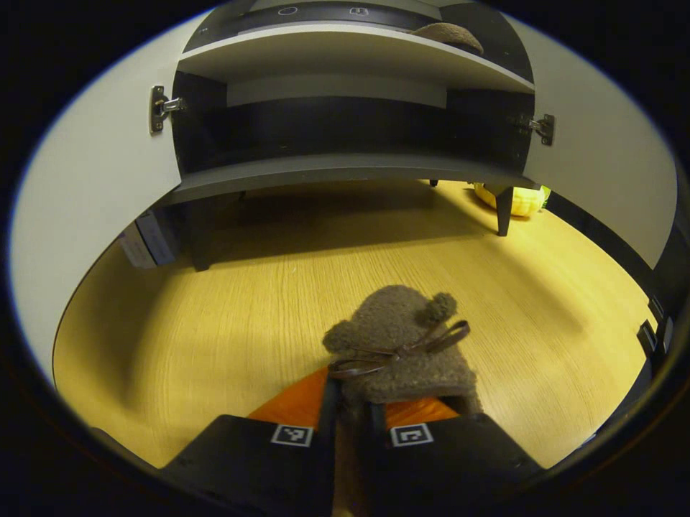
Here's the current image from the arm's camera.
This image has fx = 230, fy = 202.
**Question:** depth of the spot at 525,225
Answer in cm. Answer in JSON.
**Answer:** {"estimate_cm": 38}

**Question:** Give the depth of the spot at 249,357 relative to the camera. Answer in cm. Answer in JSON.
**Answer:** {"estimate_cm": 17}

**Question:** From where the camera is, is the spot at 350,276 the more distant one compared to the spot at 333,307? Answer in JSON.
**Answer:** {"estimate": true}

**Question:** Which is more close to camera, the spot at 405,253 or the spot at 199,194? Answer in JSON.
**Answer:** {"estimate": "spot at 199,194"}

**Question:** Give me the depth of the spot at 157,245. Answer in cm. Answer in JSON.
**Answer:** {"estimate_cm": 24}

